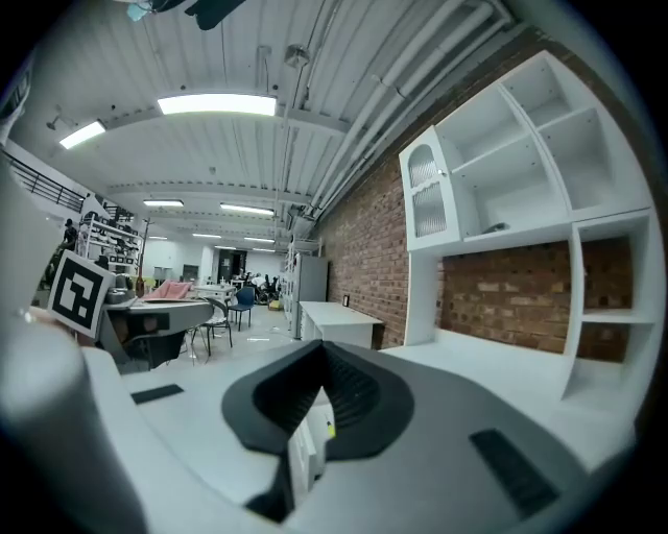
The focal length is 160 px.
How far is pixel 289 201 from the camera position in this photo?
3.227m

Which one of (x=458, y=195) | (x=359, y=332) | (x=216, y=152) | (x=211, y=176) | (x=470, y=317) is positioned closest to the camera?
(x=458, y=195)

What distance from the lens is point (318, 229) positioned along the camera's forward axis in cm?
399.2

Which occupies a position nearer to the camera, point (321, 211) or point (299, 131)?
point (299, 131)

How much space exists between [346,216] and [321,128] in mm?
1301

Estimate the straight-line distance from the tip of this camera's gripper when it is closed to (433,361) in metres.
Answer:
0.758

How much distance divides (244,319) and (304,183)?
3.275 meters

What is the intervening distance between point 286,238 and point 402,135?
414.0 cm

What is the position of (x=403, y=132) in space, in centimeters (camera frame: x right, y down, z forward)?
(77.0, -132.7, 120.2)

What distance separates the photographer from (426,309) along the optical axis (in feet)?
2.621

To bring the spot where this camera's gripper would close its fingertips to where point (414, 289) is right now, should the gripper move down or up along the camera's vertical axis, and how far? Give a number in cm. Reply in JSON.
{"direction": "down", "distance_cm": 7.2}

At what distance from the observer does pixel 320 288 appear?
9.205 ft

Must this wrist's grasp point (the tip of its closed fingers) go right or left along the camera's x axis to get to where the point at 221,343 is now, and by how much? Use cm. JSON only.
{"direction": "left", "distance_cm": 155.8}

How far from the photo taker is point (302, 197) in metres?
3.279

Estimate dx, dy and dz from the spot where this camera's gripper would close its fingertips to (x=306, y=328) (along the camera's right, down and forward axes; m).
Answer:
(-0.249, 0.754, 1.862)

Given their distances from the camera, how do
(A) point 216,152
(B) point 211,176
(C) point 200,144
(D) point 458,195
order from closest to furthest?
(D) point 458,195 < (C) point 200,144 < (A) point 216,152 < (B) point 211,176

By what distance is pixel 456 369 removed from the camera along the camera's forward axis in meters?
0.465

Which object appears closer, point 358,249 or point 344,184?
point 358,249

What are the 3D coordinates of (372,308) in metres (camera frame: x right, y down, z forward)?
(0.482, 0.442, 1.587)

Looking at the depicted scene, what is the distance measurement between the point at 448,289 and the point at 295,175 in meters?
2.857

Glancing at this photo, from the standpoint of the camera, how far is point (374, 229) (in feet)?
5.495

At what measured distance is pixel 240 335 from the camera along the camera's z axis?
245.1 cm

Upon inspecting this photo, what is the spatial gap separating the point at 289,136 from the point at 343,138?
2.451ft

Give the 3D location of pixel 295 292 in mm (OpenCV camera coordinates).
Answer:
(-527, 464, 2717)

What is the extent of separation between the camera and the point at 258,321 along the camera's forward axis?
3367 mm

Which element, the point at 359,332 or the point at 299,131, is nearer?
the point at 359,332

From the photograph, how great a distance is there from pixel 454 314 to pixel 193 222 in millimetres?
6401
